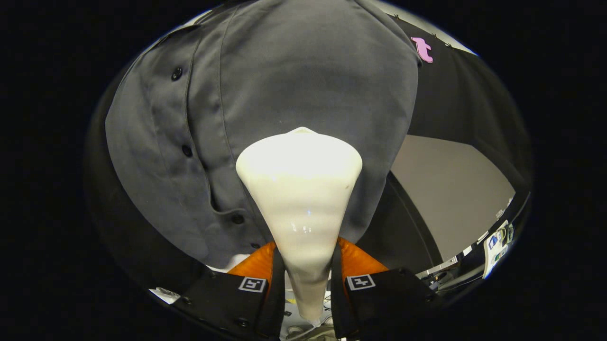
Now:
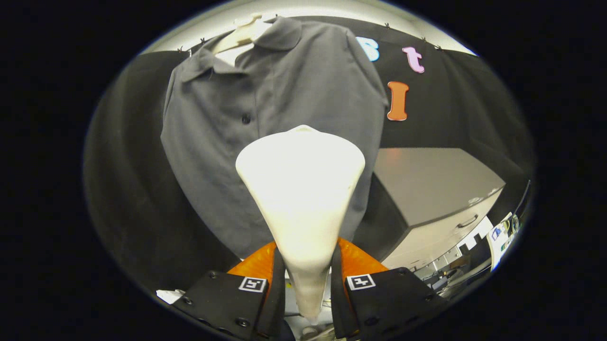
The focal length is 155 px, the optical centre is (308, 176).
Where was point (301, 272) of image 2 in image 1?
moved
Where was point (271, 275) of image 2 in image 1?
on the gripper
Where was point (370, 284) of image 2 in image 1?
on the gripper
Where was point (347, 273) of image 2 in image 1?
on the gripper
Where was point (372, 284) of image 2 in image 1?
on the gripper
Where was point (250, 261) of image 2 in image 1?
on the gripper
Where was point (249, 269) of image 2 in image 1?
on the gripper
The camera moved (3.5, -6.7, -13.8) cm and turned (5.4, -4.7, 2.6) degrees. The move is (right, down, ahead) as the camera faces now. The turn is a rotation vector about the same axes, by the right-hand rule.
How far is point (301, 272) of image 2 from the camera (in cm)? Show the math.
Match in image 1: it moved, so can't triangulate
Depth ≈ 10.1 cm
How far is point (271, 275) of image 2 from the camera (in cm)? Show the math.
Match in image 1: it moves with the camera, so can't triangulate
Depth ≈ 7.6 cm
